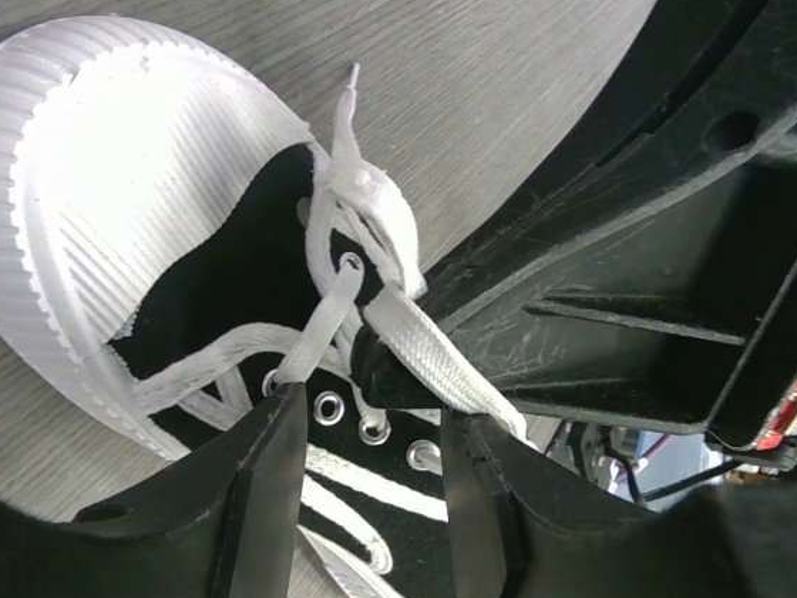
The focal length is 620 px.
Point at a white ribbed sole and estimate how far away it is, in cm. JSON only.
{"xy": [107, 135], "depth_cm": 11.9}
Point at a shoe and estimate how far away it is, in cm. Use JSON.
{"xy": [182, 252], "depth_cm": 13.4}
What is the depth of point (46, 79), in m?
0.113
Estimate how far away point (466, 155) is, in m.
0.294
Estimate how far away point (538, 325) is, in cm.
12.3
